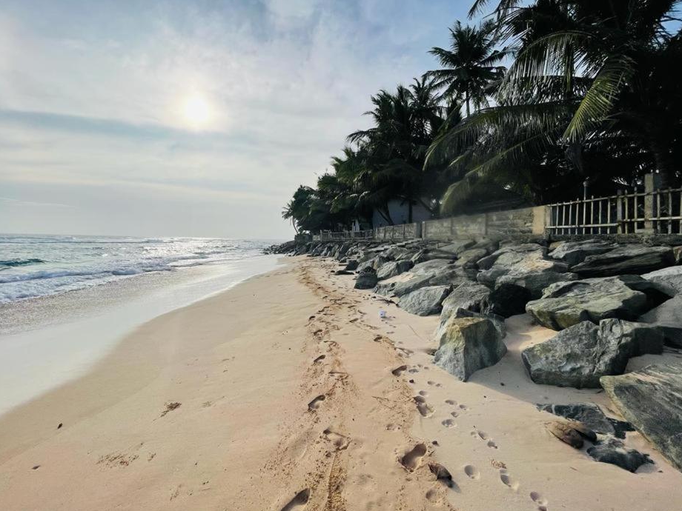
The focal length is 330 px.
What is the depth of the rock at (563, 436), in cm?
219.3
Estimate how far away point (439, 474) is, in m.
2.00
